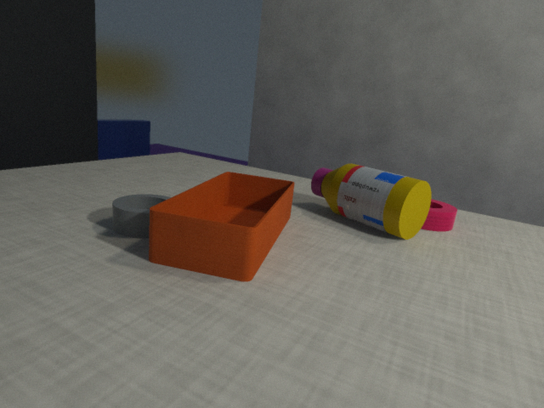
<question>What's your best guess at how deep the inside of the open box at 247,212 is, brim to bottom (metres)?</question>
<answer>0.03 m</answer>
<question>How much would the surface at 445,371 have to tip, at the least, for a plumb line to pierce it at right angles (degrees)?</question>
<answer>0°</answer>
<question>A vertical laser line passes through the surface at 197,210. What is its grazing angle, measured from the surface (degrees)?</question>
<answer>0°</answer>
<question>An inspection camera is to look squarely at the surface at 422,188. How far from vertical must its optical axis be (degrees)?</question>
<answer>90°</answer>
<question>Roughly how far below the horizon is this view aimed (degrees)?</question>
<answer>16°</answer>
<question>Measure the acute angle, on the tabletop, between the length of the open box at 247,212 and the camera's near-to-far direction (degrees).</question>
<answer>11°</answer>
